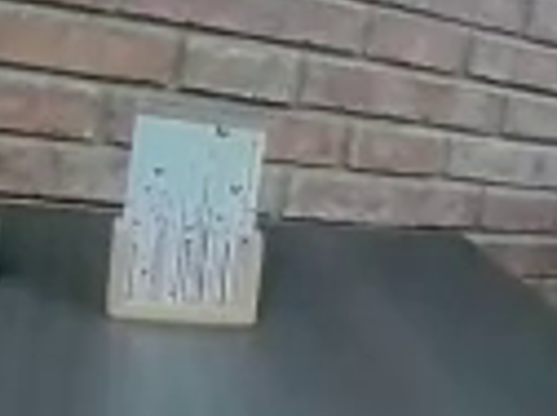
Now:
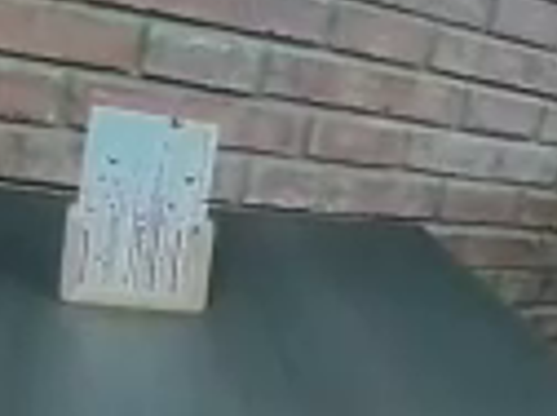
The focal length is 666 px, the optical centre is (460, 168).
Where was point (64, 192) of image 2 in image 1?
[105, 208]
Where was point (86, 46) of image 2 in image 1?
[121, 60]
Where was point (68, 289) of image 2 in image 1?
[116, 305]
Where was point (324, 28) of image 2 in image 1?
[360, 36]
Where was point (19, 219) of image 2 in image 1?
[61, 236]
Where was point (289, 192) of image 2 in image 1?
[329, 204]
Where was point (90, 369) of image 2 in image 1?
[143, 385]
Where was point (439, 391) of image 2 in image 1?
[500, 398]
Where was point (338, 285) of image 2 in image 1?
[386, 295]
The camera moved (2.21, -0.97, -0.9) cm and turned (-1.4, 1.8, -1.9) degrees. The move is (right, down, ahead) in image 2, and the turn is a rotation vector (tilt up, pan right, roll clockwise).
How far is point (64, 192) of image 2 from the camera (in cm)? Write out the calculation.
In image 1: (105, 208)
Lens distortion: too large to triangulate
Estimated depth ≈ 57.9 cm
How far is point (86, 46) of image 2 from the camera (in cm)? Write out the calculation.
In image 1: (121, 60)
Lens distortion: too large to triangulate
Estimated depth ≈ 55.4 cm
